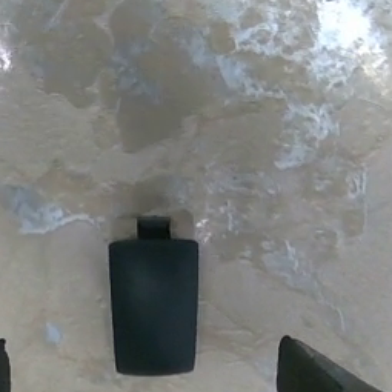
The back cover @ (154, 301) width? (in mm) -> Around 27 millimeters, I'd say.
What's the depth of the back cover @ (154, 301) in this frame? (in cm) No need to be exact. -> The camera is 19 centimeters from the back cover @ (154, 301).
